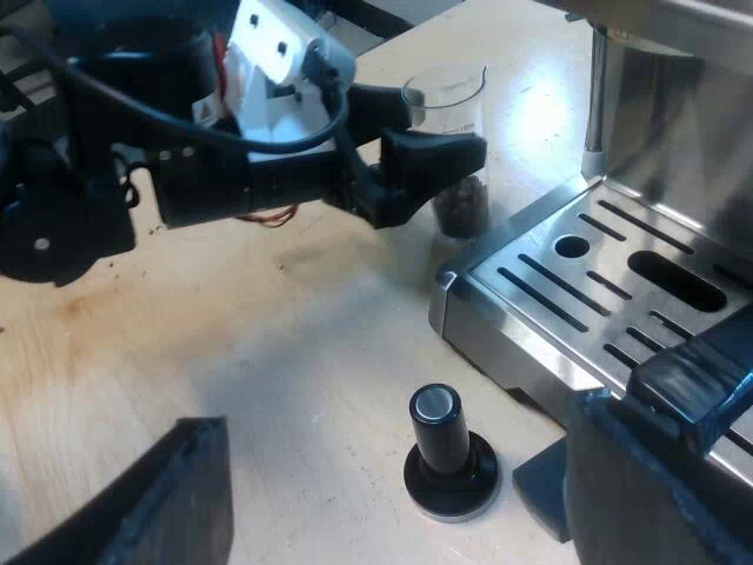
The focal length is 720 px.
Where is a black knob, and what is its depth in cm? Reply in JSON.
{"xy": [447, 453], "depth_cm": 34.9}
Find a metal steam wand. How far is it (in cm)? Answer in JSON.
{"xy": [594, 94], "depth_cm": 38.8}
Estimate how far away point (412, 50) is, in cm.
73.1
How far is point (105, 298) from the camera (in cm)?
54.8
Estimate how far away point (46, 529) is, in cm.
41.5
